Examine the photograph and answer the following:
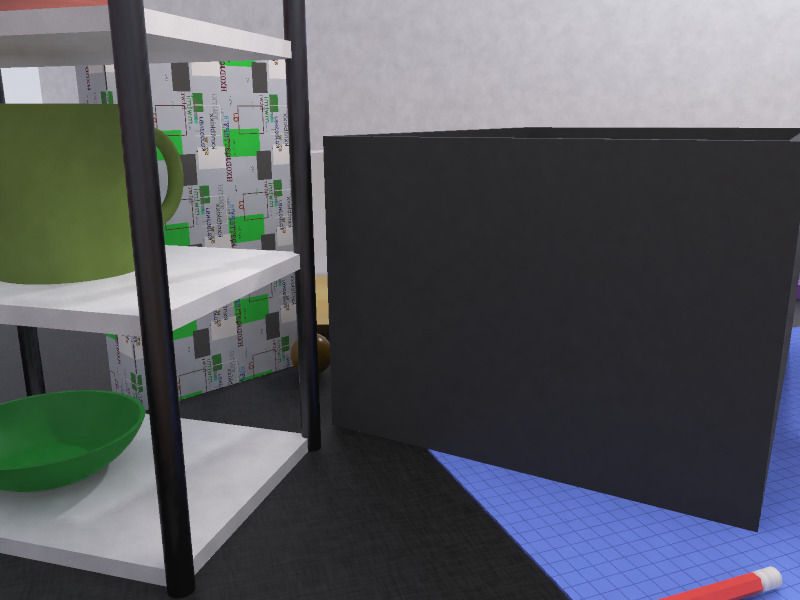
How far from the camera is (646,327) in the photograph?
0.416 meters

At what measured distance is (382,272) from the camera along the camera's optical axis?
501mm

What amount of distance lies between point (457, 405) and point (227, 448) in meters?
0.164

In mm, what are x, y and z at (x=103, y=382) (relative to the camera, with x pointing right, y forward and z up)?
(-272, 653, -76)

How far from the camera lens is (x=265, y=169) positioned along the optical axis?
2.067 feet

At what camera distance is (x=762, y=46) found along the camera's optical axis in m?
2.950

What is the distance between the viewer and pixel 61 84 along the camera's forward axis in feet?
15.683

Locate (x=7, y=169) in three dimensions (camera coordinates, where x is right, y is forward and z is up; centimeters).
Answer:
(-21.0, 38.1, 7.0)

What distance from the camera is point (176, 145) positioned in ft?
1.861

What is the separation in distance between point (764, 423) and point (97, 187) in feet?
1.292

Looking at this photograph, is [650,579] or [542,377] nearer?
[650,579]

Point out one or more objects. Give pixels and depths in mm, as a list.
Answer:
- bowl (63, 436): 504 mm

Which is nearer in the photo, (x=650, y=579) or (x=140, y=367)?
(x=650, y=579)

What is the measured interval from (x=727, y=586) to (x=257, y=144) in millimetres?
480

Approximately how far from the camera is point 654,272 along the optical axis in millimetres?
407

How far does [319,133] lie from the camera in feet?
13.062

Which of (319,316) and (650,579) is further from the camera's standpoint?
(319,316)

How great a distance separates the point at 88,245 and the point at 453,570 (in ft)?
0.883
